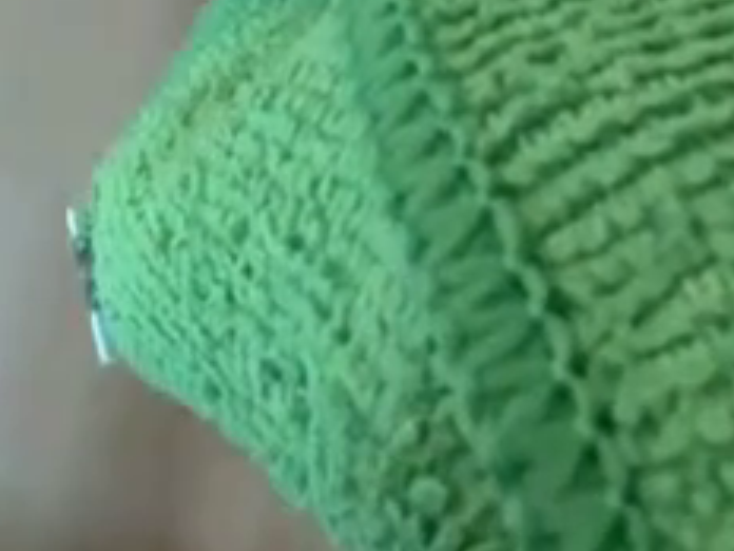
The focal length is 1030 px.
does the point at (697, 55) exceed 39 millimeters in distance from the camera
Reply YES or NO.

YES

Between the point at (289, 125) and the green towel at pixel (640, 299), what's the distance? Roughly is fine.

about 38 millimeters

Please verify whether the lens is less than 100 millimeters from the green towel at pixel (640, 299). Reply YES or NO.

YES

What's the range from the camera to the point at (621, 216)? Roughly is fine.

about 67 millimeters

